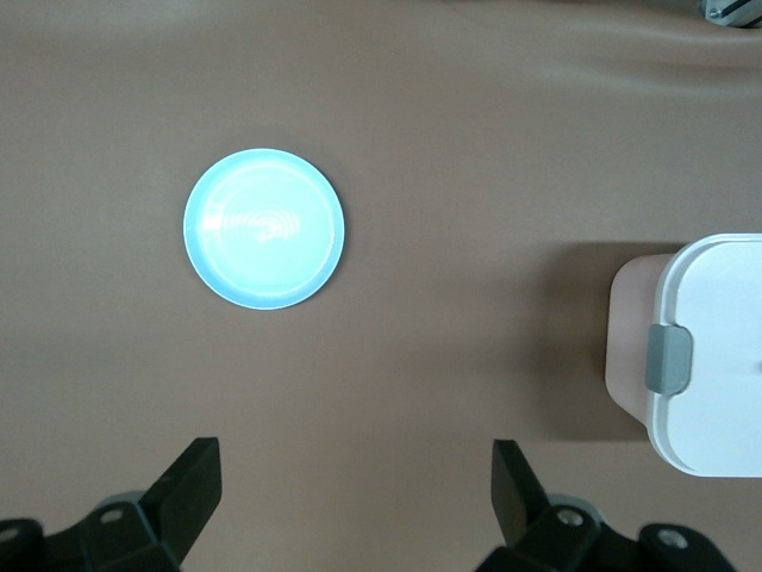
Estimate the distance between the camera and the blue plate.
0.548 metres
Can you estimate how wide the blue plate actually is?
0.184 metres
